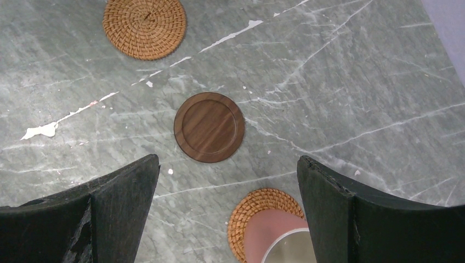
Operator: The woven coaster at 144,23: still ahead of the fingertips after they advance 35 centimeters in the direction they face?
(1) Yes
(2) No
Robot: 2
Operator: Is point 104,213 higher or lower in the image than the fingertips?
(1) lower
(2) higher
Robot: 1
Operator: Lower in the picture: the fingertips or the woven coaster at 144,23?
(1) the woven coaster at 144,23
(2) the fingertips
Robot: 2
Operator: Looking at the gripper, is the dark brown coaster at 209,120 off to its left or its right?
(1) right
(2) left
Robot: 2
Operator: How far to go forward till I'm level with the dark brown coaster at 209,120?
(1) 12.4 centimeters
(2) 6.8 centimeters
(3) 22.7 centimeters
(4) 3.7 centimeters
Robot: 1
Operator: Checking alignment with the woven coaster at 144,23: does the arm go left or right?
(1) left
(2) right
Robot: 1
